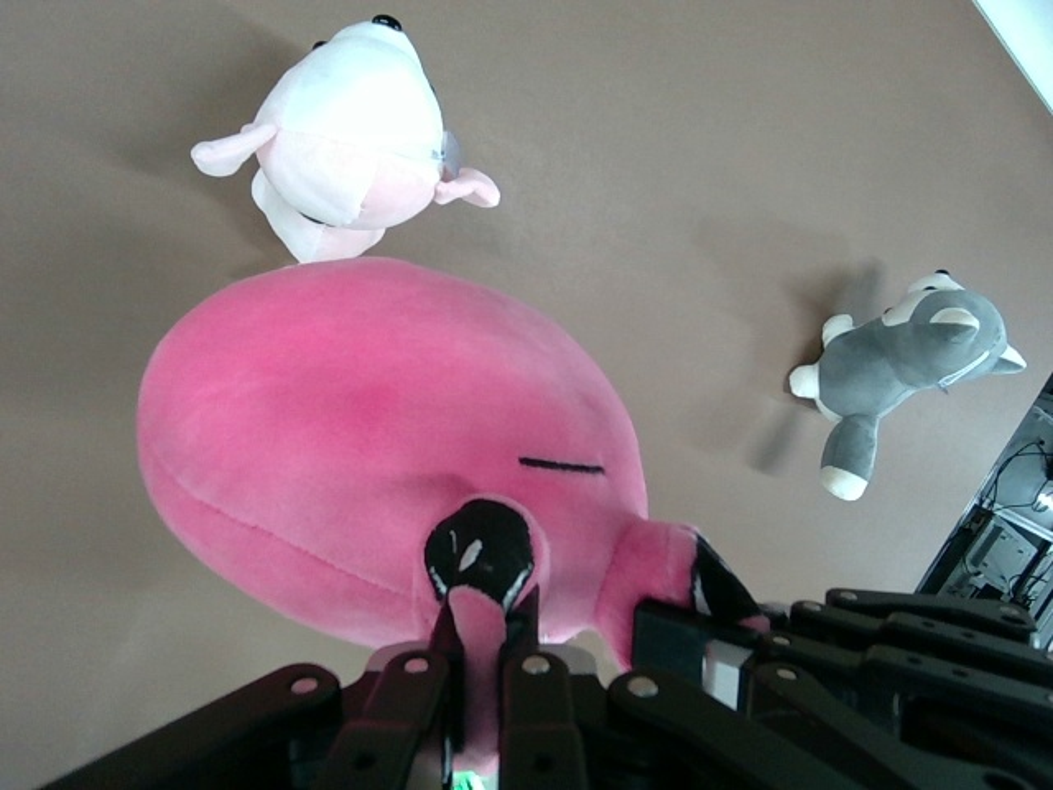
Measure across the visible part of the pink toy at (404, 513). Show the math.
Physical span ≈ 12.8 cm
Opposite edges: (269, 603), (607, 380)
Span in the image = √((607 − 269)² + (603 − 380)²) = 405 px
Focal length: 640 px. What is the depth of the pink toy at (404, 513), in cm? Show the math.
Distance = focal length × physical span / span in the image = 640 × 12.8 / 405 = 20.2 cm
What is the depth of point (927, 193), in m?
0.746
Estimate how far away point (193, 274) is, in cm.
45.7
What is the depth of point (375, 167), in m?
0.334
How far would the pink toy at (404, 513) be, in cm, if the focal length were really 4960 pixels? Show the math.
Distance = focal length × physical span / span in the image = 4960 × 12.8 / 405 = 156.8 cm
